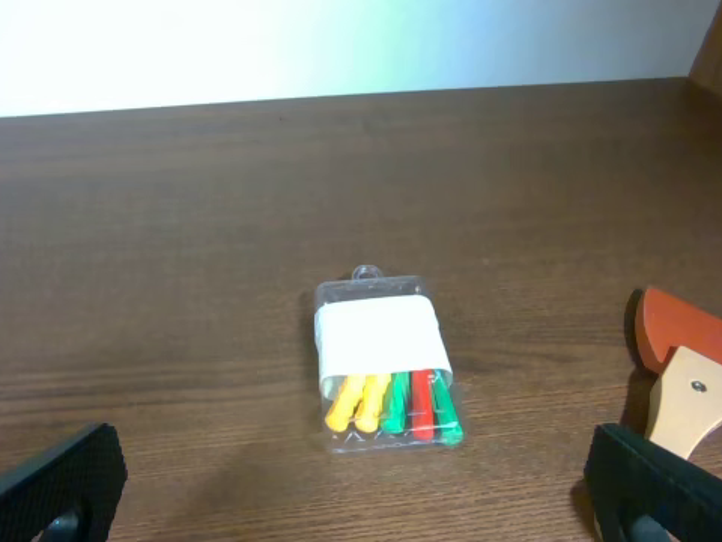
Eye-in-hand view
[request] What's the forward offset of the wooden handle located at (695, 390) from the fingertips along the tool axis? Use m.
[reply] It's 0.138 m.
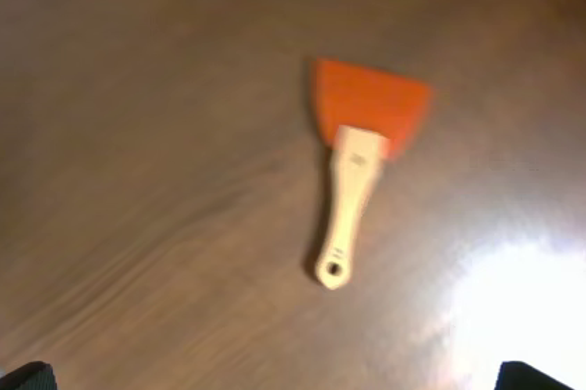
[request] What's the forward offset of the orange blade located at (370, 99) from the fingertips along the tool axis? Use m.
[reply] It's 0.306 m.
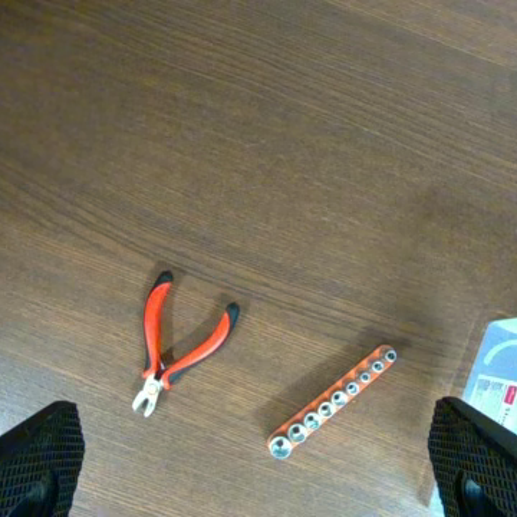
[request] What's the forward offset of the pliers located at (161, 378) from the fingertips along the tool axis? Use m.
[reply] It's 0.211 m.
